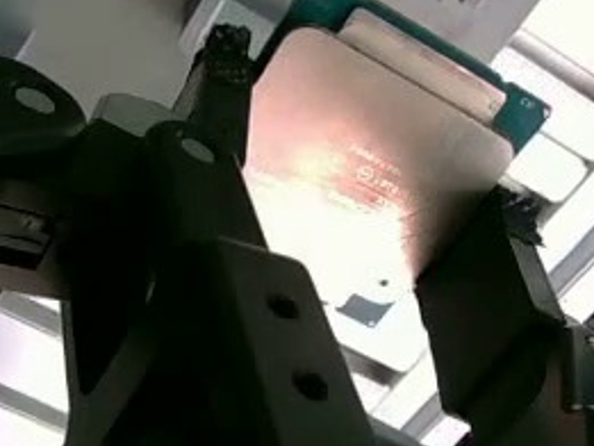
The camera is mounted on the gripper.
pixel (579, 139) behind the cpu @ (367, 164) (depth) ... 0.120 m
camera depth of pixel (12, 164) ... 0.098 m
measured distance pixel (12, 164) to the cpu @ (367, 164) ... 0.062 m
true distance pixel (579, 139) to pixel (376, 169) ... 0.139 m
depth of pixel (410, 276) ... 0.156 m
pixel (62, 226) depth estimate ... 0.105 m
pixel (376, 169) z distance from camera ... 0.144 m
